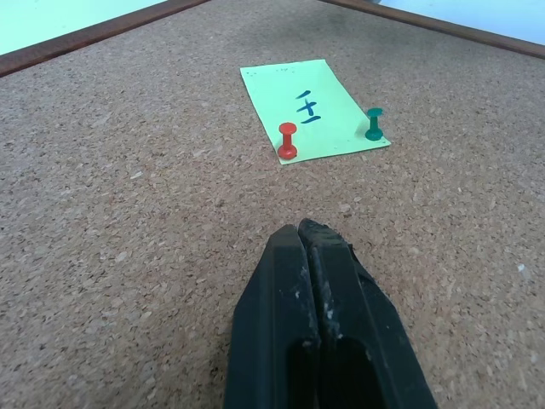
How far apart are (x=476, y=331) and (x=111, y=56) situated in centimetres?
21.7

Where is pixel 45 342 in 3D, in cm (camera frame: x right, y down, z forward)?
(-5.9, 3.5, 8.6)

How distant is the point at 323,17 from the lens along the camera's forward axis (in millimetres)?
248

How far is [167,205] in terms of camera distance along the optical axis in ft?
0.390

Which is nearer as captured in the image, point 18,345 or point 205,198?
point 18,345

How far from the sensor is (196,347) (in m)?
0.087

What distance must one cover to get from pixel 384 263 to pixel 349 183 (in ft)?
0.120

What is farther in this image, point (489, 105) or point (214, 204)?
point (489, 105)

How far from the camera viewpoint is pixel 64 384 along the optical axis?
0.080m

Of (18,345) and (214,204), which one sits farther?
(214,204)

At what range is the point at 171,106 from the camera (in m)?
0.161

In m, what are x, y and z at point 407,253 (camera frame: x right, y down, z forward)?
(0.044, 0.015, 0.110)

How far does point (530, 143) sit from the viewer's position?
0.507 ft

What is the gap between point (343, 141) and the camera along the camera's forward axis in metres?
0.148

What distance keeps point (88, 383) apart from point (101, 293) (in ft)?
0.079

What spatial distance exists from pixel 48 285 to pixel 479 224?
5.62 inches

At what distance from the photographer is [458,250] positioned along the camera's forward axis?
0.112 metres
